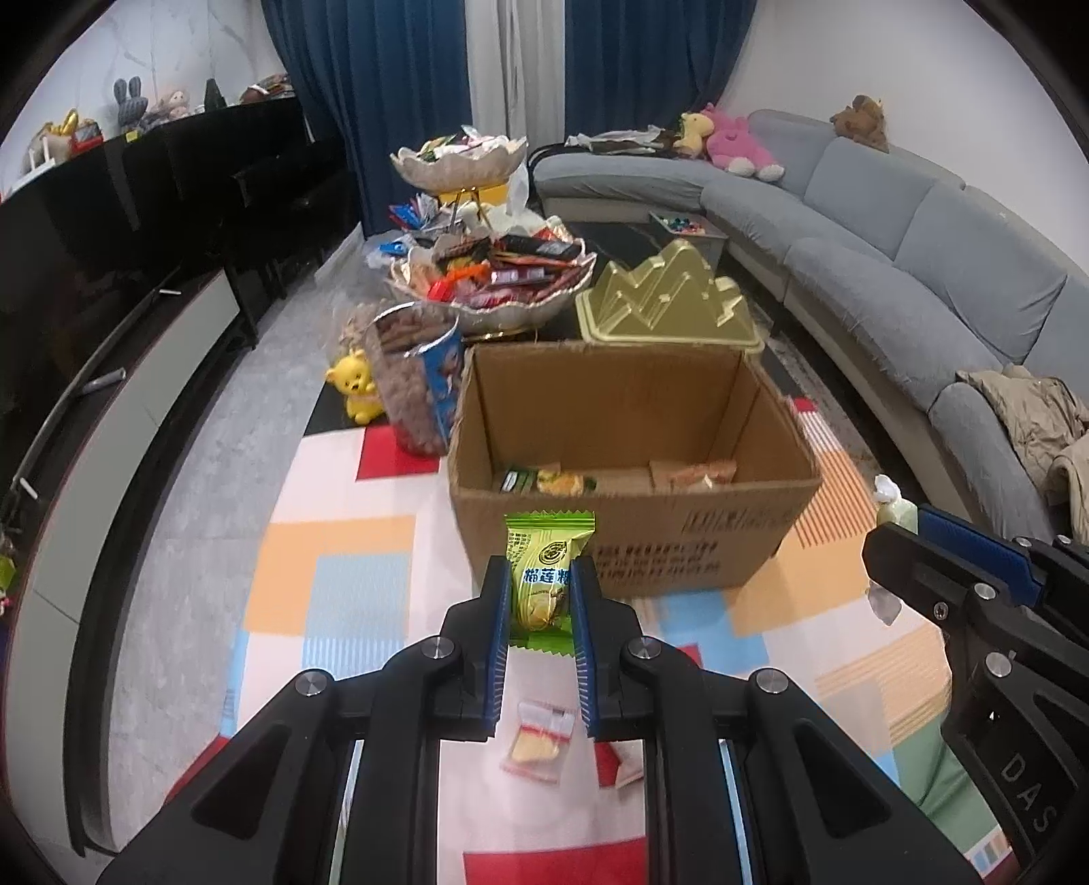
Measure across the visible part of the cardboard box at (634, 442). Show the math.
True size ≈ 19.8 cm
Opposite edges: (631, 596), (637, 345)
Size in the image = √((637 − 631)² + (596 − 345)²) = 251 px
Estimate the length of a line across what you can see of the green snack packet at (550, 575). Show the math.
True size ≈ 4.2 cm
Opposite edges: (550, 512), (550, 651)
Size in the image = 651 − 512 = 139 px
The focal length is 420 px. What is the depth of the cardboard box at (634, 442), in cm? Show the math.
Distance = focal length × true size / size in the image = 420 × 19.8 / 251 = 33.1 cm
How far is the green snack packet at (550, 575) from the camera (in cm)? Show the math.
Distance = focal length × true size / size in the image = 420 × 4.2 / 139 = 12.7 cm
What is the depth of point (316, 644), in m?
0.306
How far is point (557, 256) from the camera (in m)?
0.501
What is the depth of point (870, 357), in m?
0.788
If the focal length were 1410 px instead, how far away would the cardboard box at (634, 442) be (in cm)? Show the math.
Distance = focal length × true size / size in the image = 1410 × 19.8 / 251 = 111.2 cm
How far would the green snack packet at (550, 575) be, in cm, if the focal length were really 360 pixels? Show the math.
Distance = focal length × true size / size in the image = 360 × 4.2 / 139 = 10.9 cm
